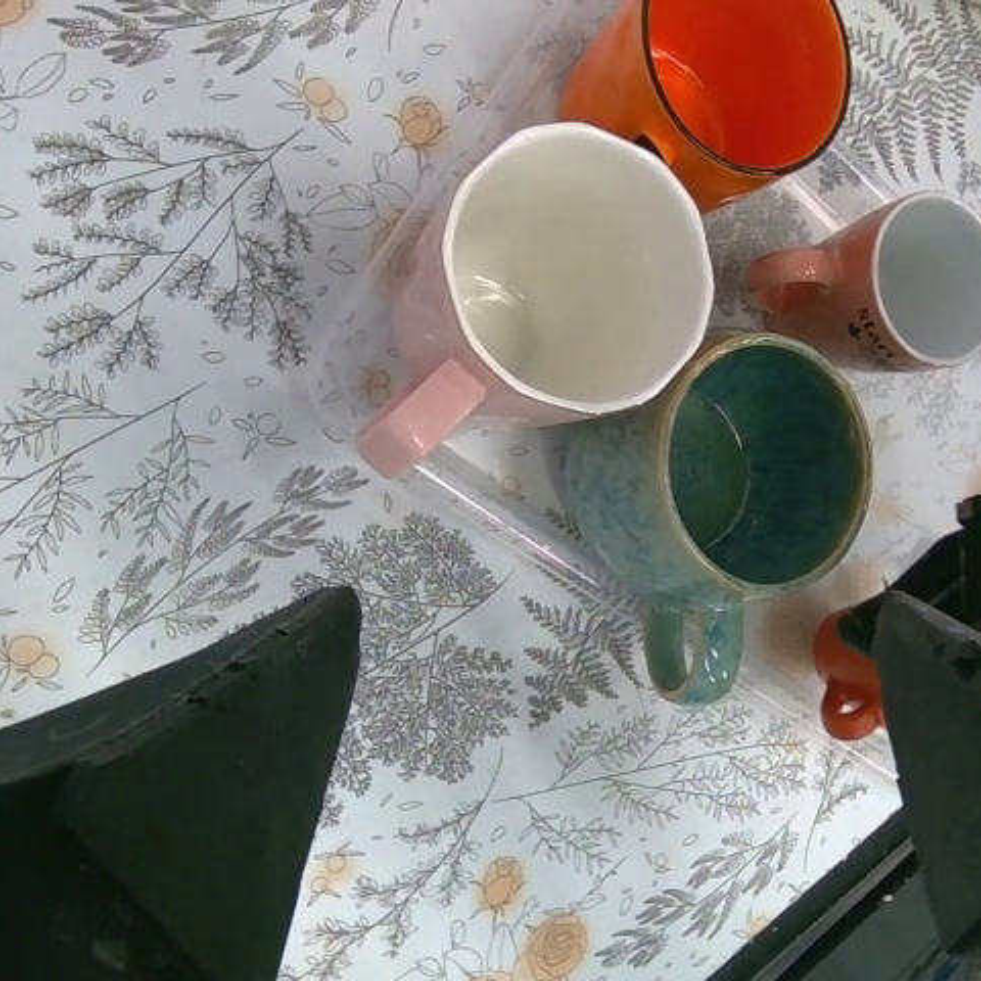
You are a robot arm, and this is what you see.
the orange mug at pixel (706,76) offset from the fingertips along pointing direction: 12.0 inches
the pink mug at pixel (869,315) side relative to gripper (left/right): Right
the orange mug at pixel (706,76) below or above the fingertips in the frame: Above
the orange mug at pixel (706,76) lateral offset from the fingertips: Right by 1.5 inches
